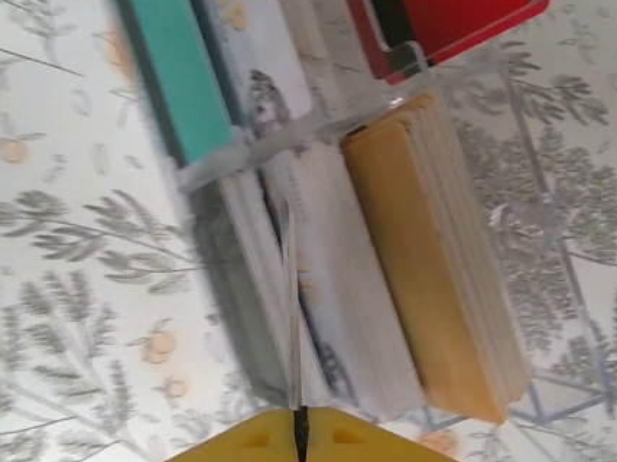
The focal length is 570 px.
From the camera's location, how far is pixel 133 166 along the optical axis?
0.233 m

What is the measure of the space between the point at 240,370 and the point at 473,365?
0.377 feet

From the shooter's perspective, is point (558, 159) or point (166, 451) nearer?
point (166, 451)

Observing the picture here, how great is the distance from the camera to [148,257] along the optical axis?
0.234m

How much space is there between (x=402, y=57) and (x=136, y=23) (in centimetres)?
11.2

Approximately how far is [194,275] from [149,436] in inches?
2.74

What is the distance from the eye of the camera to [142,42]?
0.219 meters

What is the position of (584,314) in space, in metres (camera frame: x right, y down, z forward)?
(0.129, 0.039, 0.266)

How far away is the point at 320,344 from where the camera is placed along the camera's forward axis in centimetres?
18.9

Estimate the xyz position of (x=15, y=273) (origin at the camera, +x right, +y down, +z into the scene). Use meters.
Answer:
(-0.119, 0.017, 0.225)

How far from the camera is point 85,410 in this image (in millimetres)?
229

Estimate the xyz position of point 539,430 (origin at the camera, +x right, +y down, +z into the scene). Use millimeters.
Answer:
(106, 92, 262)

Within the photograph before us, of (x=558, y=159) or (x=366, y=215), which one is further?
(x=558, y=159)

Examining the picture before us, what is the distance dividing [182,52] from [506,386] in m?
0.150

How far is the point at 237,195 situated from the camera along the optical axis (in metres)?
0.185

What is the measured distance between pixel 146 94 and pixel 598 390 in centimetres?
24.5

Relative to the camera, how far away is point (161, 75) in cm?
21.4

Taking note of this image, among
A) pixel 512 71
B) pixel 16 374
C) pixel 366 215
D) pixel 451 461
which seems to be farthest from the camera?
pixel 512 71

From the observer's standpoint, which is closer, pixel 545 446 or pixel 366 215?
pixel 366 215

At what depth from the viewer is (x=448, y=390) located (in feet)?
0.540

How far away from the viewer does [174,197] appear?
23.6 cm

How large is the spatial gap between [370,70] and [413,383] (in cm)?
9.6

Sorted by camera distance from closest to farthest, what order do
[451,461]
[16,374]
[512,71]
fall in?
[451,461] → [16,374] → [512,71]
